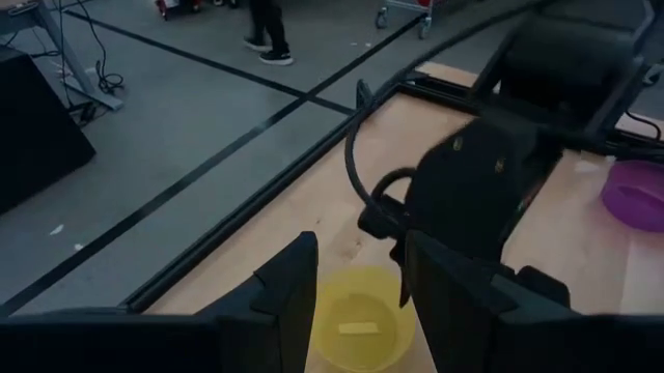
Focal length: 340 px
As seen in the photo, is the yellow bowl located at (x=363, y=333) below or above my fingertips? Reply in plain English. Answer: In the photo, the yellow bowl located at (x=363, y=333) is below the fingertips.
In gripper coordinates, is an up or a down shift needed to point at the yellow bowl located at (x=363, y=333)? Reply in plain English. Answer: To aim directly at the yellow bowl located at (x=363, y=333), the end effector must shift, in its own frame, down.
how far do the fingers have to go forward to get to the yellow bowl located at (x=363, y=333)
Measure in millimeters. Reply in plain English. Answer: Depth-wise, along the approach, the yellow bowl located at (x=363, y=333) lies in front of the fingers by 217 millimetres.
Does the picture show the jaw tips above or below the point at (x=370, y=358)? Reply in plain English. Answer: The jaw tips appear above the point at (x=370, y=358) in the picture.
